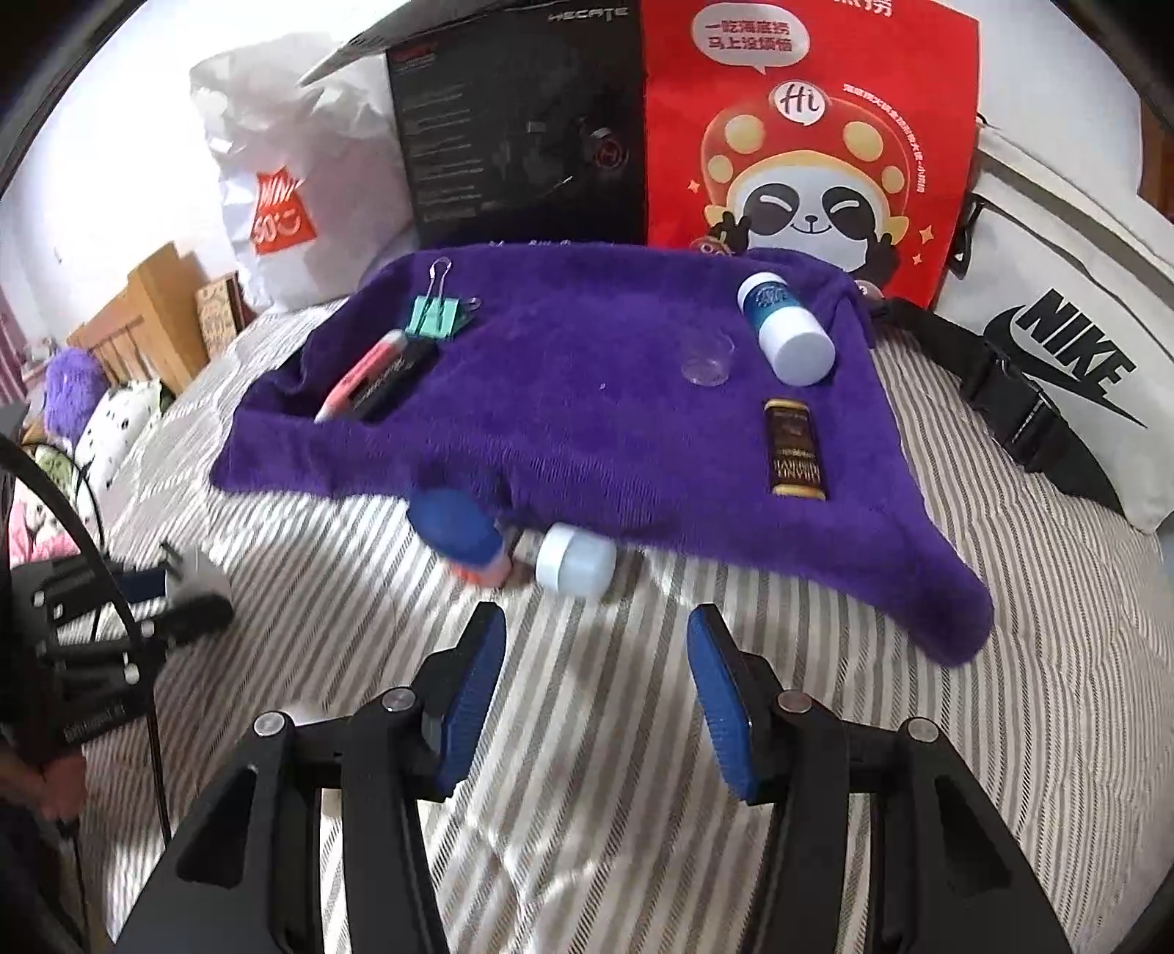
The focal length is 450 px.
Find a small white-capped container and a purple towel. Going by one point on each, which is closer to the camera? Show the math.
Small white-capped container: at (577, 561), depth: about 14.6 cm
Purple towel: at (588, 410), depth: about 21.6 cm
Comparison: 14.6 < 21.6
Closer: small white-capped container
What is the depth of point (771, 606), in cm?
15.1
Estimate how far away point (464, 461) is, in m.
0.157
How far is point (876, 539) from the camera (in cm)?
12.6
